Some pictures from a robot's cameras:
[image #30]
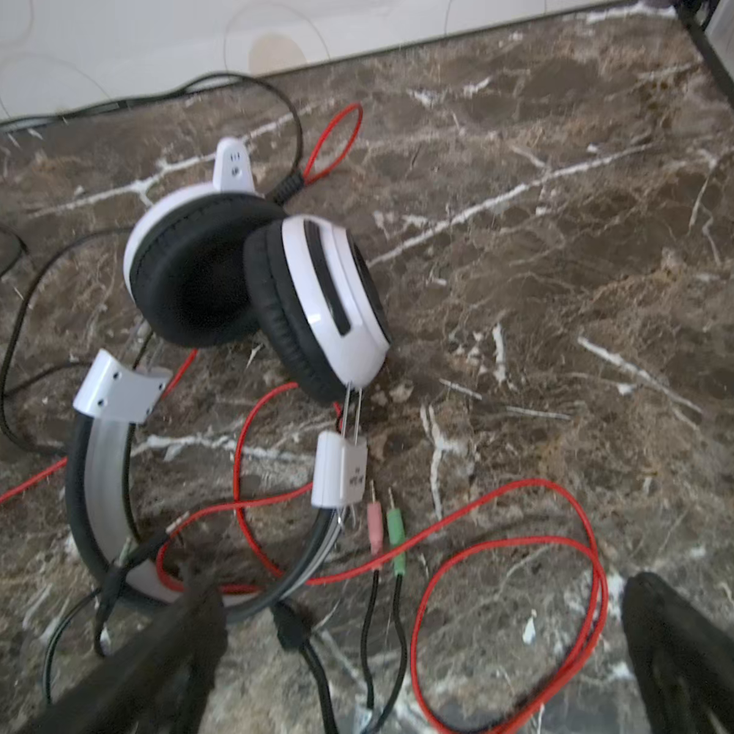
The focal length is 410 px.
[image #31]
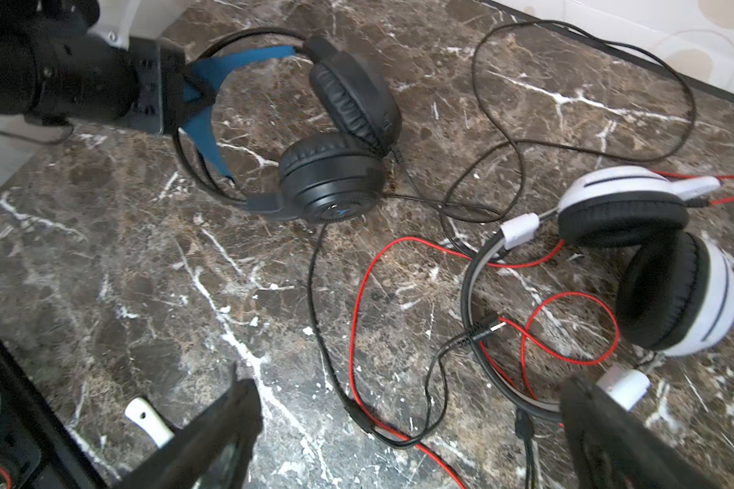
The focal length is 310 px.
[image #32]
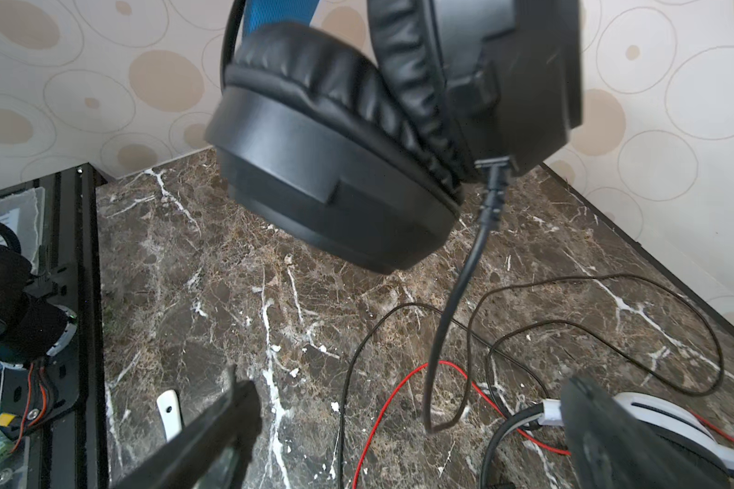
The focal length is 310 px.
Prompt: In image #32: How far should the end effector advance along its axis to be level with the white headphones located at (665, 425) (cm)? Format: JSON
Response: {"value_cm": 10.2}

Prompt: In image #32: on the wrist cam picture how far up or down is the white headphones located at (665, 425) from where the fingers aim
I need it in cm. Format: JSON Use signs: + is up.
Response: {"up_cm": -19.1}

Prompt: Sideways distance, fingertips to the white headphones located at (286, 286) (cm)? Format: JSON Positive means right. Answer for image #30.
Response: {"right_cm": -6.4}

